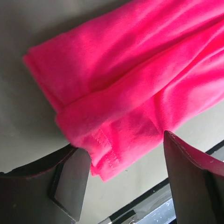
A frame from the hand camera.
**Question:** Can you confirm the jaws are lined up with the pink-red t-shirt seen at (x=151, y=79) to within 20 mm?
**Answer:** Nope

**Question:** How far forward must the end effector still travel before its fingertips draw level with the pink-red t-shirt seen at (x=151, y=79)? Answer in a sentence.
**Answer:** The pink-red t-shirt seen at (x=151, y=79) lies ahead of the gripper tips, along the gripper axis, by 1.4 cm.

